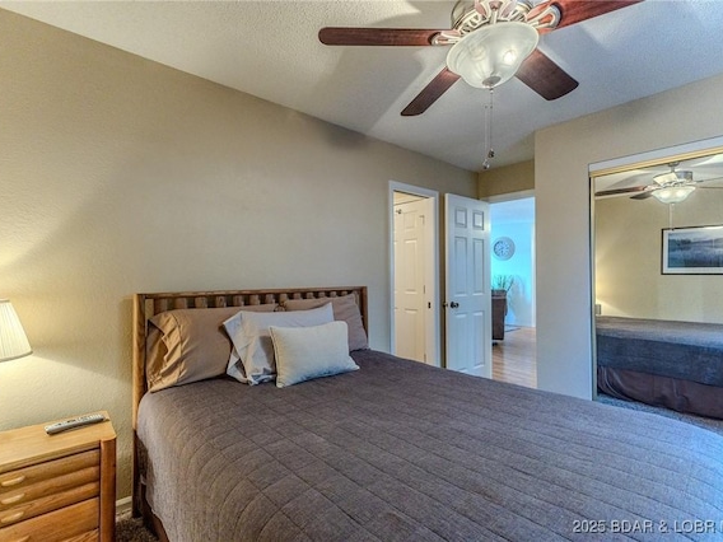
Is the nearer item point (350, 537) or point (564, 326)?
point (350, 537)

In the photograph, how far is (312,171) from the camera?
2.85m

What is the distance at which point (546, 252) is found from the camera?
3.26 m

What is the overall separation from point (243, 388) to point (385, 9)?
6.67 ft

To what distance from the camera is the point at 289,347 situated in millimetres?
1869

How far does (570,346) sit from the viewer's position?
10.2 feet

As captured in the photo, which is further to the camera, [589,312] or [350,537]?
[589,312]

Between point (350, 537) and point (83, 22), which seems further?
point (83, 22)

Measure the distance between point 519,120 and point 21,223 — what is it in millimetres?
3510

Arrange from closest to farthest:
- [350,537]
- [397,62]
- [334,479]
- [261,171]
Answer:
1. [350,537]
2. [334,479]
3. [397,62]
4. [261,171]

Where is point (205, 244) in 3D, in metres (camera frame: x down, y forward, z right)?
(-0.17, 2.26, -1.05)

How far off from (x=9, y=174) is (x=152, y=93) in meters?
0.88

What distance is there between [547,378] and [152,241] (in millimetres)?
3434

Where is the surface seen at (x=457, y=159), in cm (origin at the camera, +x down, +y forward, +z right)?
(-128, 401, 110)

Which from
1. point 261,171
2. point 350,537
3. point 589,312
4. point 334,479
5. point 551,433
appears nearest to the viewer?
point 350,537

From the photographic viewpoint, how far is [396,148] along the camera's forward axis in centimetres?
354

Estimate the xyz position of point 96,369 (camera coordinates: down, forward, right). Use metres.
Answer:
(0.54, 1.83, -1.46)

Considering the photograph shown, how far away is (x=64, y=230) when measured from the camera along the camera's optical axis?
1.76 m

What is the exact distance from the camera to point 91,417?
1.62 meters

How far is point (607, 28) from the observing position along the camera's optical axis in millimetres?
1886

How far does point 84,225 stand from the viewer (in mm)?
1816

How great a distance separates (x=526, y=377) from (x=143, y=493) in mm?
4115

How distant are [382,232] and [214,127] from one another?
5.65ft
